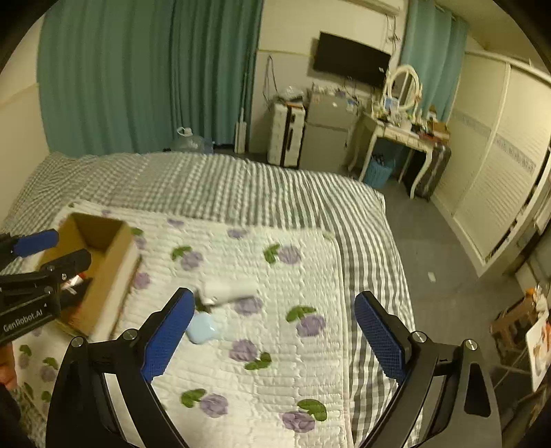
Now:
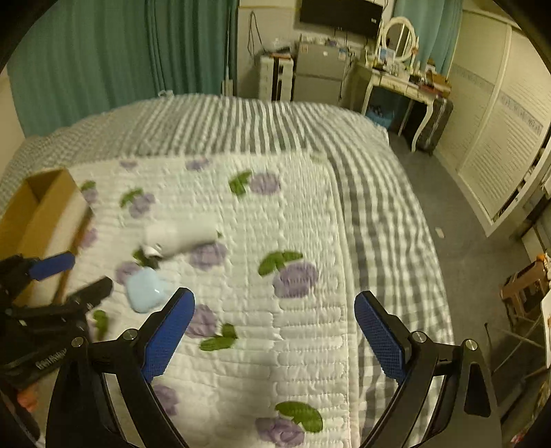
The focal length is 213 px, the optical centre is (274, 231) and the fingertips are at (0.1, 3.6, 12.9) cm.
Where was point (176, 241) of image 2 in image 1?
[228, 295]
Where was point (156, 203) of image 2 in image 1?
[204, 261]
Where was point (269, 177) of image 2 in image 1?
[292, 250]
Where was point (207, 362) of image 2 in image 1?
[250, 377]
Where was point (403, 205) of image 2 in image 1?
[386, 274]
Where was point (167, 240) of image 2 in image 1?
[221, 294]
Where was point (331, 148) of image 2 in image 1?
[338, 227]
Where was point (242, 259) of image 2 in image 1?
[274, 310]
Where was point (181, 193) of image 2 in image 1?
[225, 255]
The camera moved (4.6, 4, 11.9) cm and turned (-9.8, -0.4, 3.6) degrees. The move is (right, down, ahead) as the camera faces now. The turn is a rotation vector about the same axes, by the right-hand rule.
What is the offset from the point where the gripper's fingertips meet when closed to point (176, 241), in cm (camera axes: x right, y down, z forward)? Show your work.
Match in image 1: (228, 295)
Lens distortion: too large to triangulate
Depth ≈ 23.6 cm
Right of the camera ≈ -11.8 cm
Down from the camera ≈ 1.2 cm
Offset = (right, down, depth) - fingertips = (-11.8, 1.2, 23.6) - (0.1, 3.6, 12.9) = (-11.9, -2.4, 10.7) cm
Between the fingers? no
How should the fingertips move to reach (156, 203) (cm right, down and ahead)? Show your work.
Match in image 1: (204, 261)
Lens distortion: too large to triangulate
Depth ≈ 28.2 cm
Right of the camera ≈ -17.8 cm
Down from the camera ≈ -4.3 cm
Offset = (right, down, depth) - fingertips = (-17.8, -4.3, 28.2) - (0.1, 3.6, 12.9) = (-17.9, -7.9, 15.3) cm
Between the fingers? no
